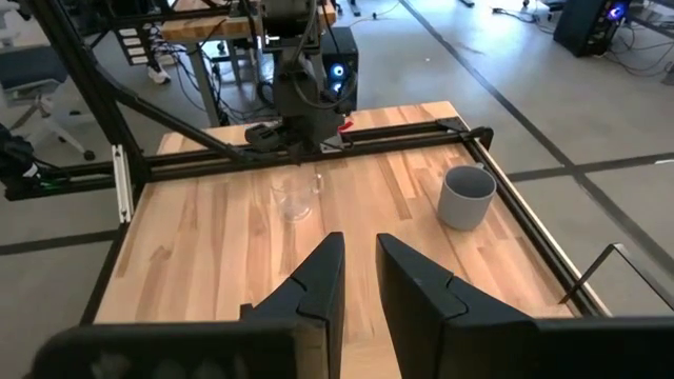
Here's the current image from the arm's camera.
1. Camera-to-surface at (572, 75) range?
About 2.85 m
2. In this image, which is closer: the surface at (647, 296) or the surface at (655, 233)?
The surface at (647, 296)
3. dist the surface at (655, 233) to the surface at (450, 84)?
About 1.69 m
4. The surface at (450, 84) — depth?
About 2.81 m
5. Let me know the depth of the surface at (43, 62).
About 1.96 m
